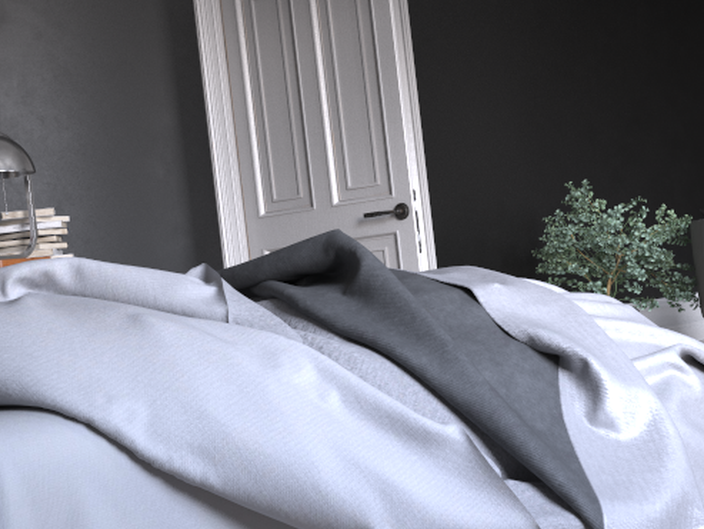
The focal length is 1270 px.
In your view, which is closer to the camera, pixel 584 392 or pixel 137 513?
pixel 137 513

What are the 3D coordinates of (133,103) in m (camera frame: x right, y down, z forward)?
(-1.07, -0.79, 6.25)

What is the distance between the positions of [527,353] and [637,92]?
648 cm

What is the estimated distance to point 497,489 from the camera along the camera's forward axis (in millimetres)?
1992

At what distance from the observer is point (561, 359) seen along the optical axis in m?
2.31

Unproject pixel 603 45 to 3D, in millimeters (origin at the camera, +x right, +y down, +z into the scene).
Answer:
(1647, -1435, 8271)

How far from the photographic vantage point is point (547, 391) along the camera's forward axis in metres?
2.24

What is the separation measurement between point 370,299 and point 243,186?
431cm

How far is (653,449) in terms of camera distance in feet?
7.15

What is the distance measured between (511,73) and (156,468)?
6145 mm

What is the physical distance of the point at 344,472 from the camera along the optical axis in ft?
6.46

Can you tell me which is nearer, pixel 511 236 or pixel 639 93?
pixel 511 236

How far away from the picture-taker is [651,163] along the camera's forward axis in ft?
27.8

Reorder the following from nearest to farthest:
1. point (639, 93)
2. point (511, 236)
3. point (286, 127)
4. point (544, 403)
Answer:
1. point (544, 403)
2. point (286, 127)
3. point (511, 236)
4. point (639, 93)

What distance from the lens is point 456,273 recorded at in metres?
2.66

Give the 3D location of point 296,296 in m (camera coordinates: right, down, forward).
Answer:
(-0.10, 0.06, 2.37)

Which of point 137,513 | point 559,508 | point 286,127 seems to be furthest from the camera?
point 286,127

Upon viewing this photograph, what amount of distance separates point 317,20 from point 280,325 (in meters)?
4.20

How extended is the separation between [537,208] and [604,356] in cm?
558

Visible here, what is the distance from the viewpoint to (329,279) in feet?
8.32

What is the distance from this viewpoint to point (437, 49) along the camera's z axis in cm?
743

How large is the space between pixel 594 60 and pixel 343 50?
8.75 feet
